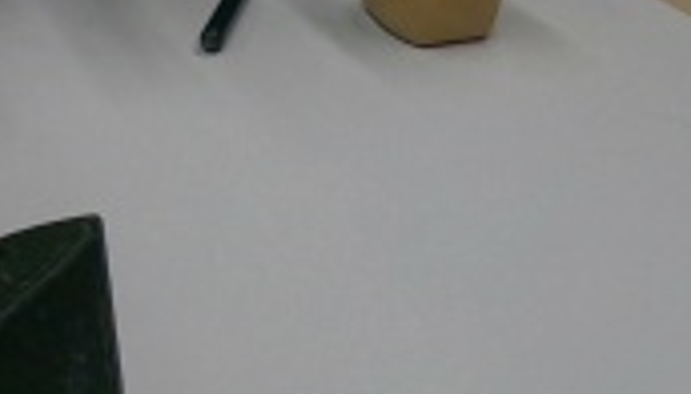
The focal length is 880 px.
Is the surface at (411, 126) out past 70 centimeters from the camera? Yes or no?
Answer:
No
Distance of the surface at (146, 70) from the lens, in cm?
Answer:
About 42.6 centimeters
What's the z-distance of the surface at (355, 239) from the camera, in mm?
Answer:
About 327 millimeters
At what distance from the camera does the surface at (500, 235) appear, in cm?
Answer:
About 33.2 centimeters
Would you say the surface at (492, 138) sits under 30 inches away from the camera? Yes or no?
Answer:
Yes
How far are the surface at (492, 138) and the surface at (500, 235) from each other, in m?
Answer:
About 0.073 meters
